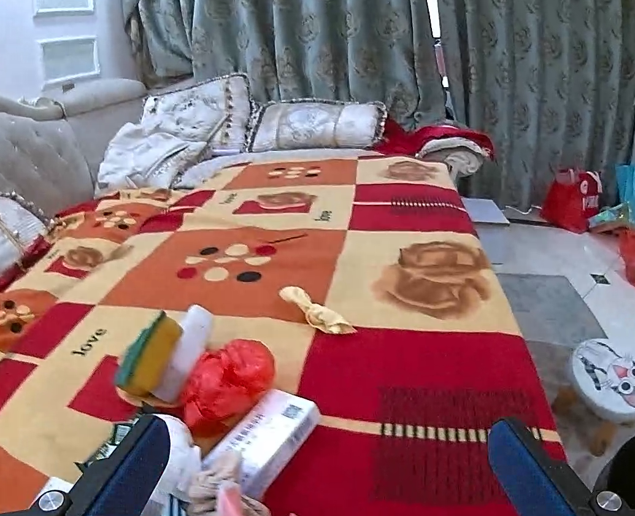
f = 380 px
Q1. The surface at (547, 384) is how far from the camera, in feet? No need to be exact.
A1. 3

Q2. Is the surface at (315, 304) nearer to the point the photo was taken from than the surface at (580, 270)?
A2. Yes

Q3. Along the viewing direction, how far away is the surface at (472, 183), in feet? No need to be exact.
A3. 7

Q4. How far is the surface at (439, 26) from me, looking through this camera, in feet? No need to be exact.
A4. 5

